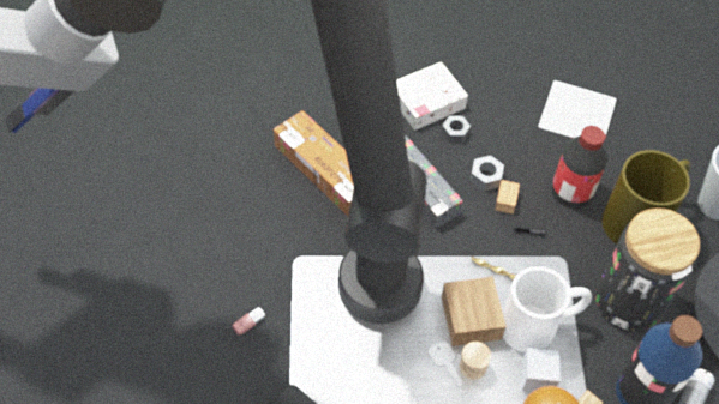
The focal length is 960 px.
For this image, determine the depth of point (701, 224). [m] Tell me briefly.
I'd say 1.24 m.
Tell me the distance from the camera to point (389, 295). [m] Tell me briefly.
The depth is 1.13 m.
Guess how far the nut at (489, 167) is from the lens. [m] Tell me briefly.
That's 1.27 m.
Estimate how far from the lens the cylinder at (474, 361) is. [m] Tell me briefly.
1.09 m, roughly.
Would you say point (641, 321) sits under 0.6 m away from the camera? Reply YES or NO.
NO.
does point (442, 230) sit closer to the lens than point (636, 46) does
Reply YES or NO.
YES.
Point (330, 212) is less than 2 m from camera, true? Reply YES or NO.
YES.
Please give distance of the cylinder at (474, 361) from the nut at (489, 167). [m] Tell me briefly.
Estimated: 0.30 m.
